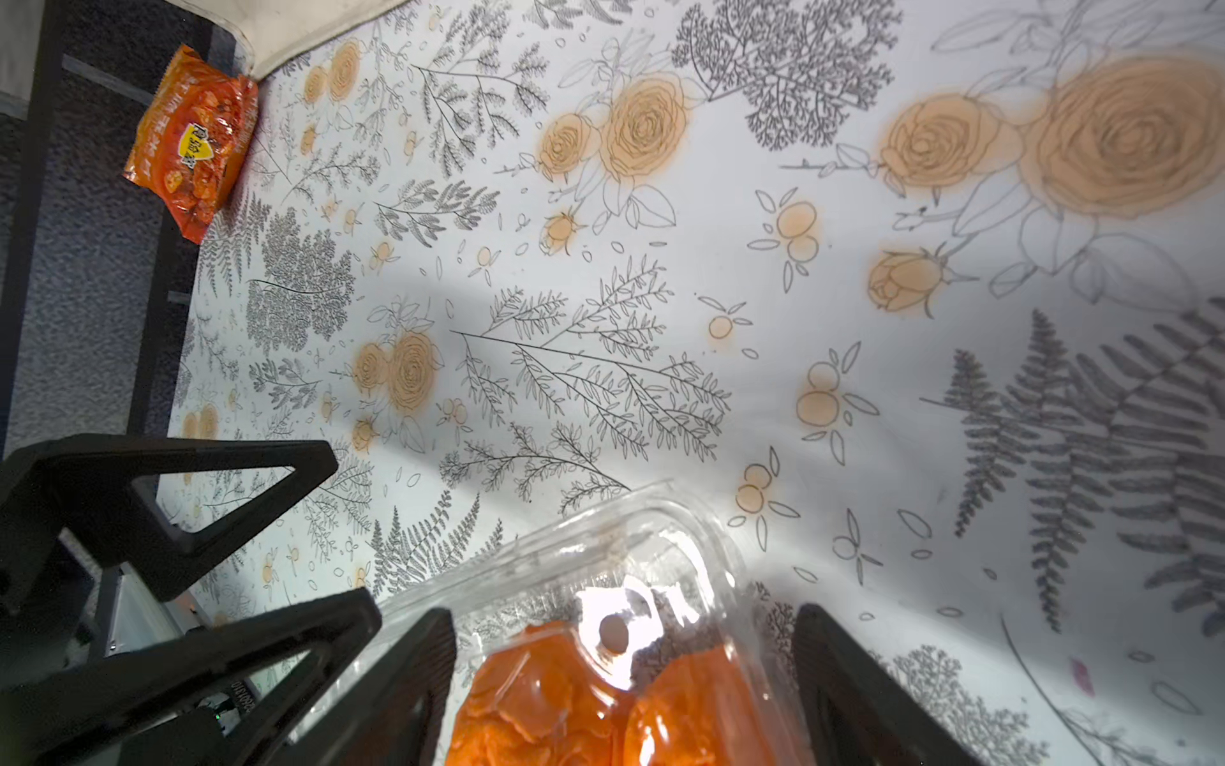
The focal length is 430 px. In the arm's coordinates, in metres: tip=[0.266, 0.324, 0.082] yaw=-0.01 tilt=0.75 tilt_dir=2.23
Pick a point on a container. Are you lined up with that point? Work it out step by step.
Container: pixel (627, 583)
Going straight down, the gripper lands at: (716, 555)
Gap right in the picture: about -0.036 m
Gap up in the picture: about -0.014 m
Picture right, in the arm's axes = (cos(yaw), sin(yaw)) = (cos(-0.01), sin(-0.01)) = (1.000, -0.010)
Picture up, in the arm's axes = (-sin(yaw), cos(yaw)) = (0.010, 1.000)
Move = gap right * picture right + gap up * picture up = -0.036 * (1.000, -0.010) + (-0.014) * (0.010, 1.000) = (-0.036, -0.014) m
New position = tip + move = (0.266, 0.324) + (-0.036, -0.014) = (0.230, 0.310) m
Length of the move = sqrt((-0.036)^2 + (-0.014)^2) = 0.039 m
Lined up (within 0.02 m)? 0.039 >= 0.02, so no
